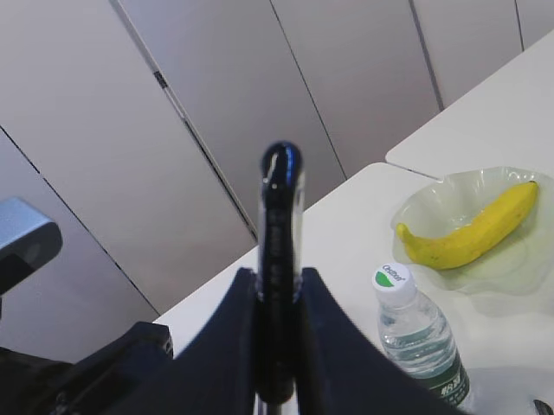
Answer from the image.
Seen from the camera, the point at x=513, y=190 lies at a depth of 55 cm.
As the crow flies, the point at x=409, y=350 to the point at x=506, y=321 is 17 cm.
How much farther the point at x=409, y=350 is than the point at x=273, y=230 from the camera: 27 cm.
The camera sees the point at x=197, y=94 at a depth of 123 cm.
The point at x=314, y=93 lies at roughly 142 cm from the camera.
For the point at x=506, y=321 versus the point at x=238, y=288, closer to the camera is the point at x=238, y=288.
